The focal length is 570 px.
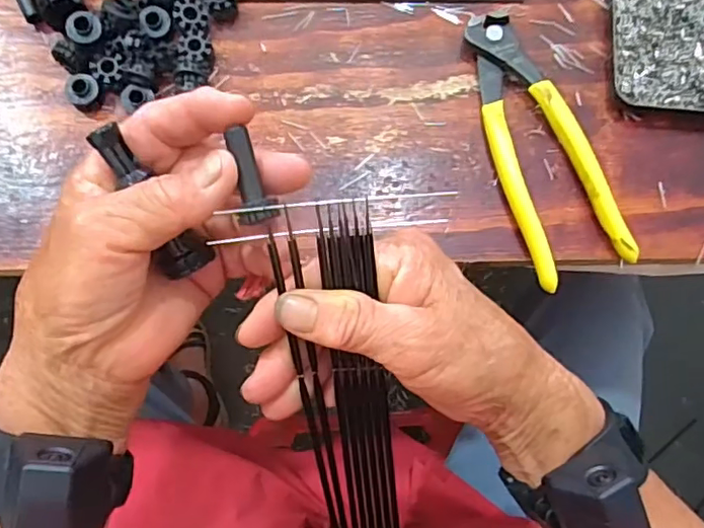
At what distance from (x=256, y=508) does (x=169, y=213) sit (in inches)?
13.10

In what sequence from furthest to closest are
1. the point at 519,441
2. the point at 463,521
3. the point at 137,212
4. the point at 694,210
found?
the point at 463,521 → the point at 694,210 → the point at 519,441 → the point at 137,212

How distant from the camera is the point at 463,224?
341 mm

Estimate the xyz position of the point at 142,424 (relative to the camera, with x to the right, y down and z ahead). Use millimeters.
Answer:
(-185, 145, 496)

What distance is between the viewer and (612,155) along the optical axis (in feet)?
1.128

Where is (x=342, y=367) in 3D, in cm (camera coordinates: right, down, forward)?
(-0.4, 5.0, 26.4)

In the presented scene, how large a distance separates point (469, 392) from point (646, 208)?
7.33 inches

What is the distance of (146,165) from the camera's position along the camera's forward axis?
25.0 centimetres

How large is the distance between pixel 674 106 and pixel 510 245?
5.11 inches

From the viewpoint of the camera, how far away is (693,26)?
0.356 meters

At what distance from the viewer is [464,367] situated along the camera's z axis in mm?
227

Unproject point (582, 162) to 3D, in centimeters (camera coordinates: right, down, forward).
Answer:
(13.4, -5.6, 32.9)

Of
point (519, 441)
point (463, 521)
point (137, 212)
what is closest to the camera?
point (137, 212)

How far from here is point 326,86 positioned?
35.6cm

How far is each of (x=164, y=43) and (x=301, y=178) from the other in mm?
164

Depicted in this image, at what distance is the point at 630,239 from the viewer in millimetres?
316

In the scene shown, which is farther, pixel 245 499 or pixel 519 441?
pixel 245 499

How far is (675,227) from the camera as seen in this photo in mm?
335

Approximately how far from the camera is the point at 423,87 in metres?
0.356

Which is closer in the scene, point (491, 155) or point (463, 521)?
point (491, 155)

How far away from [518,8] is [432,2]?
53mm

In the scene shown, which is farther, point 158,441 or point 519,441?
point 158,441

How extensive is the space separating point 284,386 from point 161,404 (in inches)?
12.22
